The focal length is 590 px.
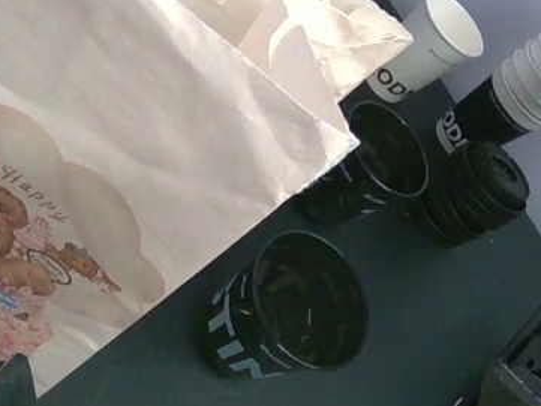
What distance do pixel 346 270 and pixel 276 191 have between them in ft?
0.782

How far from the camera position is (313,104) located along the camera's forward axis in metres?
0.158

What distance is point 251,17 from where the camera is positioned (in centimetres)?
22.7

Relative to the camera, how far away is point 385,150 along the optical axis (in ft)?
1.704

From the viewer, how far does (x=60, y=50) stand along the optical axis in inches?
6.02

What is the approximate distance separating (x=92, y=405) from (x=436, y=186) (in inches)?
15.63

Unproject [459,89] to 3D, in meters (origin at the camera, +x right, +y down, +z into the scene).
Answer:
(0.262, -0.159, 0.823)

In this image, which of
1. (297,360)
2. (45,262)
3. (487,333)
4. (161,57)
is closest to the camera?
(161,57)

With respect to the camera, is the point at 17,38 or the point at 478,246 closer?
the point at 17,38

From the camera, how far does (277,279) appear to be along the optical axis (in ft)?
1.328

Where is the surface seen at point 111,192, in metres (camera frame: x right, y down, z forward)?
(-0.050, -0.003, 0.184)

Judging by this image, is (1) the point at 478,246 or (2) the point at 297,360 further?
(1) the point at 478,246

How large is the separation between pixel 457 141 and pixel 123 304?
56.5 centimetres

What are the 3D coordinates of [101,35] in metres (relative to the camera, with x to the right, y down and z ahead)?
(-0.042, -0.042, 0.145)

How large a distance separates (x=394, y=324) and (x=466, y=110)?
0.293m

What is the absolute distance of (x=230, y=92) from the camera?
145 millimetres

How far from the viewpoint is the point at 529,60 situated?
2.048 ft

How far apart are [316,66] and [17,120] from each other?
0.300 feet

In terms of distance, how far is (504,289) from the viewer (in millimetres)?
660

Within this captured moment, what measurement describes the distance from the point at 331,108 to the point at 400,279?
1.424 ft

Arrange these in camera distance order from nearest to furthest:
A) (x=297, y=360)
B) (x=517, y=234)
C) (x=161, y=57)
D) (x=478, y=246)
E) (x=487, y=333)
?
1. (x=161, y=57)
2. (x=297, y=360)
3. (x=487, y=333)
4. (x=478, y=246)
5. (x=517, y=234)

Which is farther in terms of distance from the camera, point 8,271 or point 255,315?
point 255,315

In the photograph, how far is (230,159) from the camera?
0.527 feet
